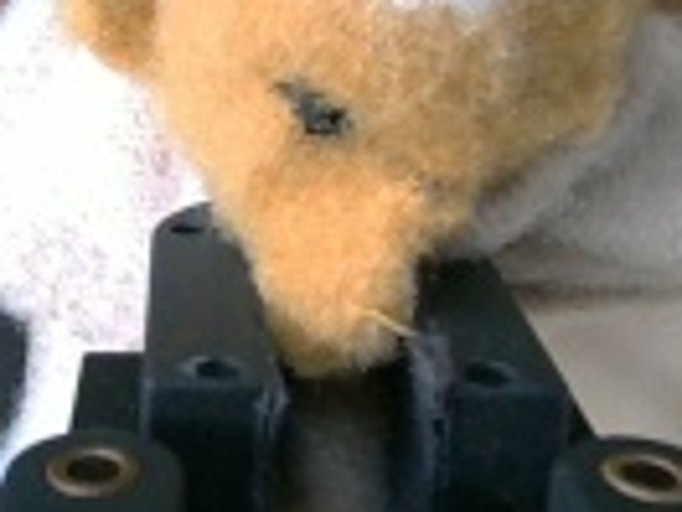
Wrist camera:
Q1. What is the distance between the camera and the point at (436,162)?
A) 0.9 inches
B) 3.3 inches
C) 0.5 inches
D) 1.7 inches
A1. B

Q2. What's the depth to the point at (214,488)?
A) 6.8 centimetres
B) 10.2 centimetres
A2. A

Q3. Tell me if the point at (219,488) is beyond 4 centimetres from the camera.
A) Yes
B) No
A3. A

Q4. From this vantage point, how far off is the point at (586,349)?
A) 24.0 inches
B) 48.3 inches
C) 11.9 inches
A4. C

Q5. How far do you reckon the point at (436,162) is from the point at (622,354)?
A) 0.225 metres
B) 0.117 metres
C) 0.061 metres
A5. A

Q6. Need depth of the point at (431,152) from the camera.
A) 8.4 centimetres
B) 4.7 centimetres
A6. A

